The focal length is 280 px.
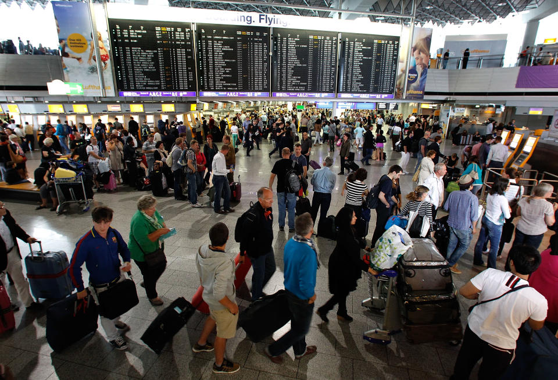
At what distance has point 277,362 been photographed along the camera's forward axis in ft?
9.96

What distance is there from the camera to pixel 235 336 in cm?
339

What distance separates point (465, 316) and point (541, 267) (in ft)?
3.78

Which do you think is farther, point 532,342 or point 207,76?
point 207,76

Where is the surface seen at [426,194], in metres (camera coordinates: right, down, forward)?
(2.29, 0.06, 4.42)

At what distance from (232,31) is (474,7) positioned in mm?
33044

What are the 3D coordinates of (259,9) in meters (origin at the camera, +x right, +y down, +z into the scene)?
(-1.99, -18.38, 29.02)

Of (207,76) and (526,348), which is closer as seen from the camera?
(526,348)

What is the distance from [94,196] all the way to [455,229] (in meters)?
9.14

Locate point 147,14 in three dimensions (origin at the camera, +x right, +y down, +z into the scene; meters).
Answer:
(-3.94, -5.25, 8.52)

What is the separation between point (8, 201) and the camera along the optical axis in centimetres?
800

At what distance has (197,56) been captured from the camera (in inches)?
364

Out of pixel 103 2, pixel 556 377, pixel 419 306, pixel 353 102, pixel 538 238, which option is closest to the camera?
pixel 556 377

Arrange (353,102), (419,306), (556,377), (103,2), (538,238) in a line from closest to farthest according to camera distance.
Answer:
(556,377), (419,306), (538,238), (103,2), (353,102)

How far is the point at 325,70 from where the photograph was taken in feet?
34.0

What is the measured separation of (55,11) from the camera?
8391 mm

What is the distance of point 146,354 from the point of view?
309cm

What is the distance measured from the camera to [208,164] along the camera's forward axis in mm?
8664

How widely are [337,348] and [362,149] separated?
11.1 meters

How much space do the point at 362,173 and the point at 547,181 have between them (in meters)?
7.65

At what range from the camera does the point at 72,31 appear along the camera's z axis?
853 centimetres

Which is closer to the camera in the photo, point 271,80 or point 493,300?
point 493,300

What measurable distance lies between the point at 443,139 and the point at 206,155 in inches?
749
